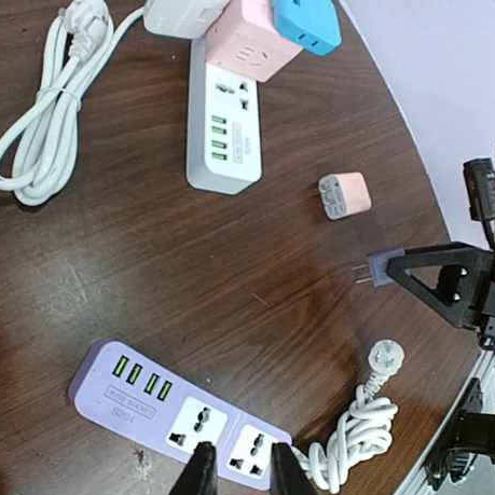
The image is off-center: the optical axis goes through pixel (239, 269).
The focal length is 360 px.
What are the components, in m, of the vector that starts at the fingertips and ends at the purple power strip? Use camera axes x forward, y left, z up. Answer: (0.100, 0.069, -0.017)
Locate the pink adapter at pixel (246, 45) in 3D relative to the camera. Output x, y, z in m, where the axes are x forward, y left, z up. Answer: (0.238, -0.005, 0.168)
